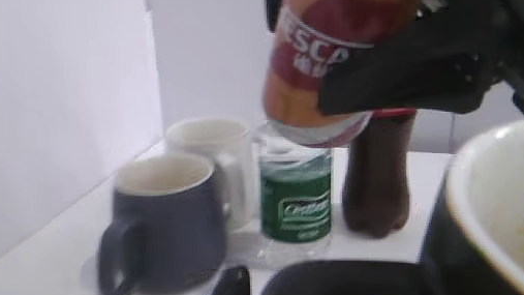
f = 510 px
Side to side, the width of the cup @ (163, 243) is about four inches.
